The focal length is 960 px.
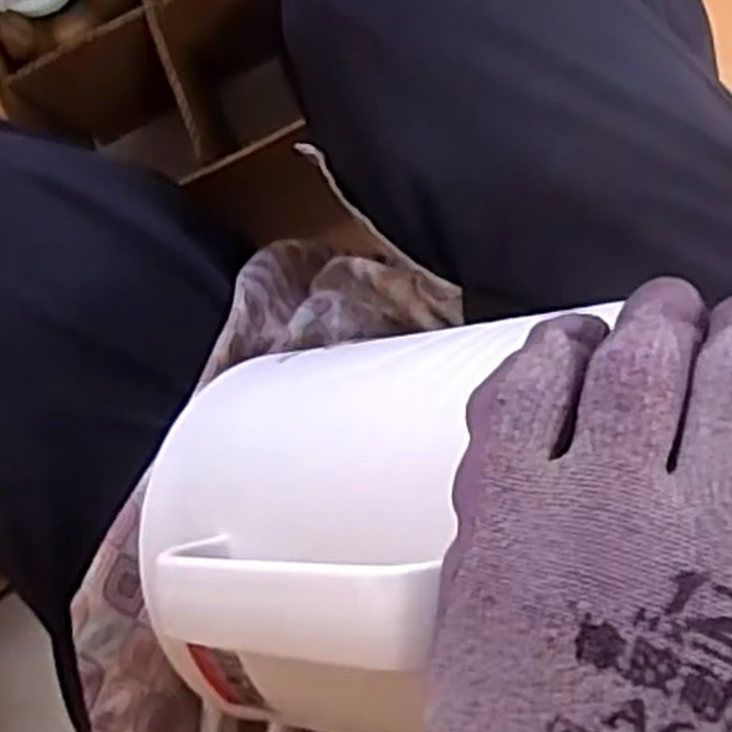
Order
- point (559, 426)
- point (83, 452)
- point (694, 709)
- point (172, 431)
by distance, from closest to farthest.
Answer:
point (694, 709)
point (559, 426)
point (172, 431)
point (83, 452)

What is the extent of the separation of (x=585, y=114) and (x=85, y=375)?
0.21 m

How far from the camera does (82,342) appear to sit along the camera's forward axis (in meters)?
0.37

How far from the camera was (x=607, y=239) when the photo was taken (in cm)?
33.7

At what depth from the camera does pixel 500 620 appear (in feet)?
0.57

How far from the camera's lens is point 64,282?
37.9cm

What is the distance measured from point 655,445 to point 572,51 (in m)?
0.19

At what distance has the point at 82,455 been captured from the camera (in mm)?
368

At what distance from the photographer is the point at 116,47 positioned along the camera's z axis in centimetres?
78.9

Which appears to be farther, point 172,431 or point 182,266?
point 182,266

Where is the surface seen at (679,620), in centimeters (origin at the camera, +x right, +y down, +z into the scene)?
(5.3, 4.3, 16.4)

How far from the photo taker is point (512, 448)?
18.3cm

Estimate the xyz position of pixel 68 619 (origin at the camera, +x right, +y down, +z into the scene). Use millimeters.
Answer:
(-105, 90, 356)

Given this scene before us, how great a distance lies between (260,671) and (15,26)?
509mm

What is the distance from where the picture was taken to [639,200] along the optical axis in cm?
32.8

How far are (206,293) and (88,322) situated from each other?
0.206 ft

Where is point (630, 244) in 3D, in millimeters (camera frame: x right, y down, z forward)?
(94, -43, 335)

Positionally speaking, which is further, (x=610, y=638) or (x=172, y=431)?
(x=172, y=431)

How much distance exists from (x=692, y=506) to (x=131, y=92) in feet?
2.42

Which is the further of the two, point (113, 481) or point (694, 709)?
point (113, 481)

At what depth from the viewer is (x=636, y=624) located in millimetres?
165

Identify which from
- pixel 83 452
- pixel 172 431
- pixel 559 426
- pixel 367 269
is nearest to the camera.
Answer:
pixel 559 426
